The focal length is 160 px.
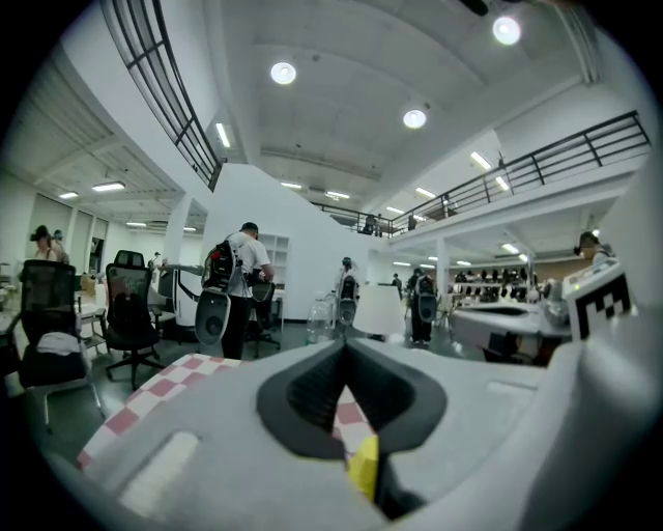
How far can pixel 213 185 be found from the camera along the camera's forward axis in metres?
2.638

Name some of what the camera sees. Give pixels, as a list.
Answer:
- yellow cup (364,468)
- table (135,402)

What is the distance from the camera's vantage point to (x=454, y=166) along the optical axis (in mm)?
3834

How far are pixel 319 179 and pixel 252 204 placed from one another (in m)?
4.146

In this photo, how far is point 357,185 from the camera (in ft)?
20.467

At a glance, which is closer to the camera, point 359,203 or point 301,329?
point 301,329

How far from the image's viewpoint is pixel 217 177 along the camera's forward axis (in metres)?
2.675

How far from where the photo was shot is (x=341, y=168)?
5.319 m

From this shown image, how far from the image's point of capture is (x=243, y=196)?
9.020 ft

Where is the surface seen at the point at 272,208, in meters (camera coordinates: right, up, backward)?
(-1.347, 1.130, -2.933)

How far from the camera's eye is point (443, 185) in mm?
4852

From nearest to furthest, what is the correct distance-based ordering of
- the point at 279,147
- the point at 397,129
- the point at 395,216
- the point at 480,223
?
the point at 480,223
the point at 397,129
the point at 279,147
the point at 395,216

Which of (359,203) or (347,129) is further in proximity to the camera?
(359,203)

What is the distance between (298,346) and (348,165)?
597.2cm

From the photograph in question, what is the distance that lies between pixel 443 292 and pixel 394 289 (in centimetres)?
333.4

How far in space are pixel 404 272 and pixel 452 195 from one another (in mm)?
3609

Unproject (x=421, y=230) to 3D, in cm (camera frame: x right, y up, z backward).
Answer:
(220.6, 91.3, -389.5)

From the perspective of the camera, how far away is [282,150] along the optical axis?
460.0cm
